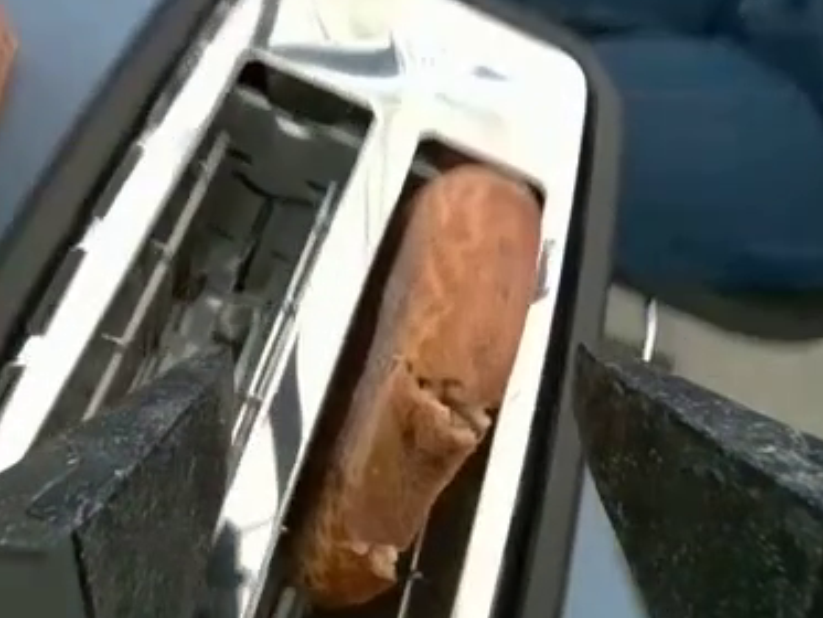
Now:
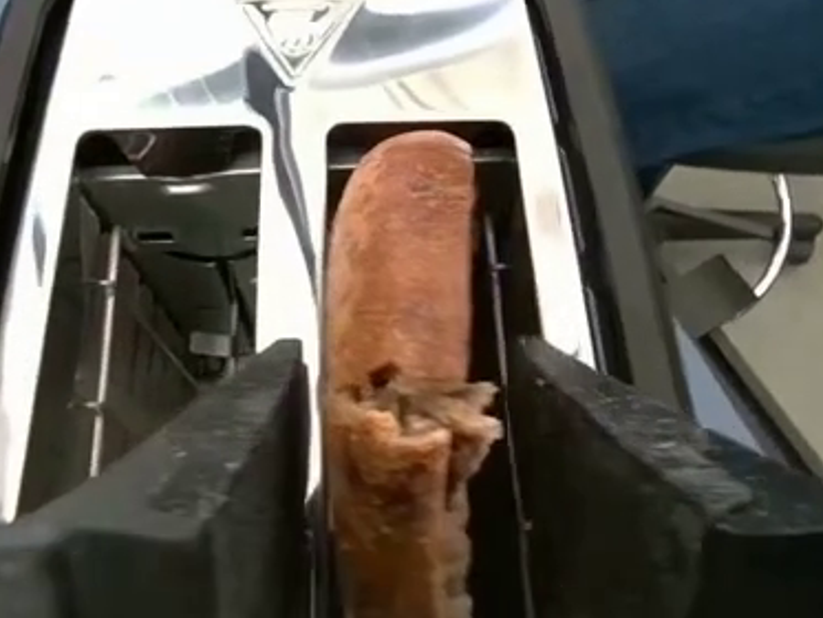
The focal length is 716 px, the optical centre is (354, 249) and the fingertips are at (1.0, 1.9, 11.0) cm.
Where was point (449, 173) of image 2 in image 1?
[527, 229]
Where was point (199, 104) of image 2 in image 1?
[339, 72]
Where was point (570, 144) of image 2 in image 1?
[578, 219]
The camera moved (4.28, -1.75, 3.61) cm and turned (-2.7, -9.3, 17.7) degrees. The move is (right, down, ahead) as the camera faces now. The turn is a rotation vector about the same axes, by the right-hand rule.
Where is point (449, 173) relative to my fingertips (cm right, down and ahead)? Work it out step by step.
Match in image 1: (527, 229)
Lens distortion: small
With the camera's turn undone = (527, 229) rotated by (2.7, 9.3, -17.7) degrees = (635, 120)
Parallax in x = 635 - 449 = 186 px
Pixels from centre = 635 - 354 = 281 px
Depth = (focal length · move right - pixels from centre · move ahead) / parallax = (716 · 4.28 - 281 · 3.61) / 186 = (3064.48 - 1014.41) / 186 = 2050.07 / 186 = 11.0 cm
Right of the camera = (x - centre x) · depth / focal length = (449 - 354) · 11.0 / 716 = 1.5 cm
Down from the camera = (y - centre y) · depth / focal length = (173 - 249) · 11.0 / 716 = -1.2 cm
From the fingertips = (right, down, depth) - fingertips = (1.5, -1.2, 11.0) - (1.0, 1.9, 11.0) = (0.5, -3.1, 0.0) cm
If I closed now, would that point be between the fingertips? no
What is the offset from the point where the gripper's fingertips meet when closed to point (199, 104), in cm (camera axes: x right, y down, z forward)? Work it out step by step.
Match in image 1: (339, 72)
Lens distortion: small
With the camera's turn undone = (339, 72) rotated by (2.7, 9.3, -17.7) degrees = (395, 31)
Parallax in x = 395 - 199 = 196 px
Pixels from centre = 395 - 354 = 41 px
Depth = (focal length · move right - pixels from centre · move ahead) / parallax = (716 · 4.28 - 41 · 3.61) / 196 = (3064.48 - 148.01) / 196 = 2916.47 / 196 = 14.9 cm
Right of the camera = (x - centre x) · depth / focal length = (199 - 354) · 14.9 / 716 = -3.2 cm
Down from the camera = (y - centre y) · depth / focal length = (104 - 249) · 14.9 / 716 = -3.0 cm
From the fingertips = (right, down, depth) - fingertips = (-3.2, -3.0, 14.9) - (1.0, 1.9, 11.0) = (-4.2, -4.9, 3.9) cm
If I closed now, would that point be between the fingertips? no
